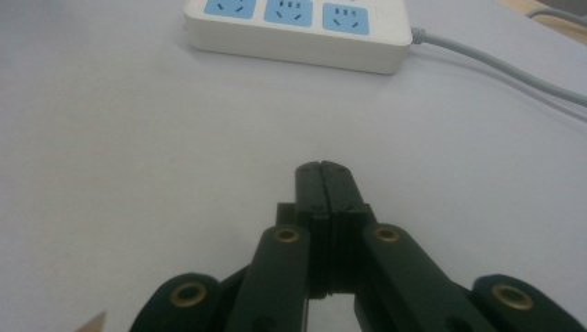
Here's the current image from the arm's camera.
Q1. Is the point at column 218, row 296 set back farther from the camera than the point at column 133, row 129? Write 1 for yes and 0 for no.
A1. 0

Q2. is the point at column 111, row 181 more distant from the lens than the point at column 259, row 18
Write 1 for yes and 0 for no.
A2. 0

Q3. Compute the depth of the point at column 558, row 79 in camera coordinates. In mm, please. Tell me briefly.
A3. About 261 mm from the camera.

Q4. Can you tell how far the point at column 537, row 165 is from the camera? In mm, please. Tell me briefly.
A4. 210 mm from the camera.

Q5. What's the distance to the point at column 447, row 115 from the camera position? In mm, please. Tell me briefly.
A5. 224 mm or so.

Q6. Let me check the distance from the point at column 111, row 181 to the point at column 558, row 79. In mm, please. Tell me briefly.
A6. About 358 mm apart.

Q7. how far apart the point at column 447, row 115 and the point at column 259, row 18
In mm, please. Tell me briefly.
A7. Roughly 155 mm.

